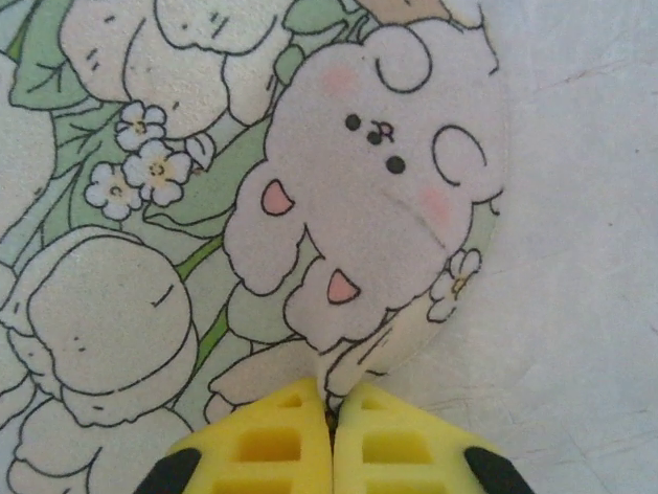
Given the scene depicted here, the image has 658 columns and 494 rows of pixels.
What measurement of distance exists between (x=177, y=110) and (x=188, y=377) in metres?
0.06

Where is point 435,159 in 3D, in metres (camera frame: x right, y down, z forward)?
(0.022, -0.018, 0.086)

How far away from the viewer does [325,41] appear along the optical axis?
0.09 metres

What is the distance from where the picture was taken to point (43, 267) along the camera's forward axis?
94 mm

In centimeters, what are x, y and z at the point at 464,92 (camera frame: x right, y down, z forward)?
(2.8, -3.2, 8.6)

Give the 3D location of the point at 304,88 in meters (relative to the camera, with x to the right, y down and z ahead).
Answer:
(-0.005, -0.033, 0.087)

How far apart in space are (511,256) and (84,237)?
9.5 cm

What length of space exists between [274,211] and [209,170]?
0.056 feet

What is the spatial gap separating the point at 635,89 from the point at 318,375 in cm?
8.9

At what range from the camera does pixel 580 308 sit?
3.48 inches

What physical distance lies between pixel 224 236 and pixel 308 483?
0.174 feet

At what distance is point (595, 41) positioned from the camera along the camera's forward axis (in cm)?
8.5

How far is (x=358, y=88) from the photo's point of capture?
86mm

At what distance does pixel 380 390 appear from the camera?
0.275ft

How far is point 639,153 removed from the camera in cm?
8.6

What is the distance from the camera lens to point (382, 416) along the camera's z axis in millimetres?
73

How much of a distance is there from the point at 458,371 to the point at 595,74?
0.07 metres

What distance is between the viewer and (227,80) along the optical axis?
8.8 cm
